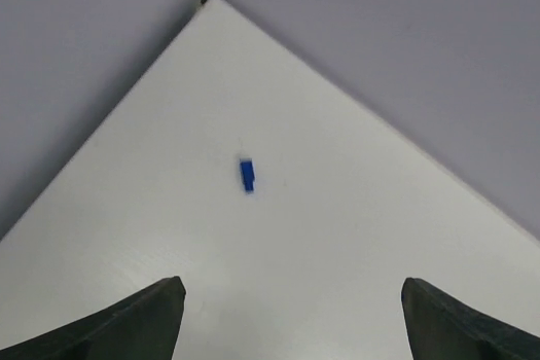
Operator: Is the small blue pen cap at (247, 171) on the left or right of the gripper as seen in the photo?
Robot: left
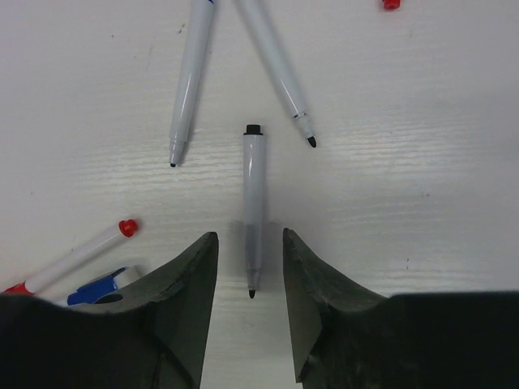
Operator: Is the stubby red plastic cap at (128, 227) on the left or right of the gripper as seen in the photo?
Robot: left
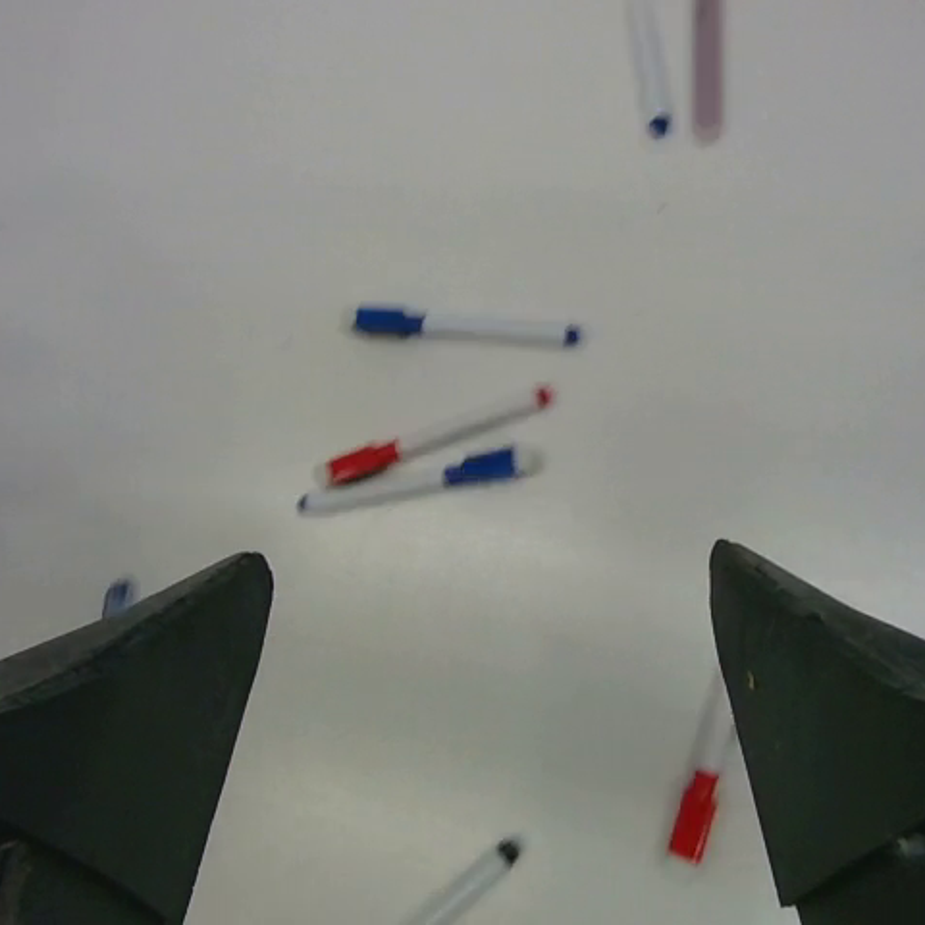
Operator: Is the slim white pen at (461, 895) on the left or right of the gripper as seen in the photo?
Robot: left
